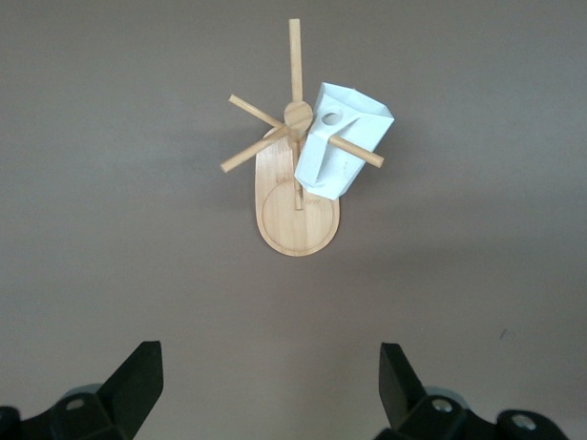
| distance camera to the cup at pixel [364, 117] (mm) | 351 |
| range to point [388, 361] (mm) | 135 |
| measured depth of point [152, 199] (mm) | 618 |
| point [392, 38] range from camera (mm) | 589 |
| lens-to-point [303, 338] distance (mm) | 652 |
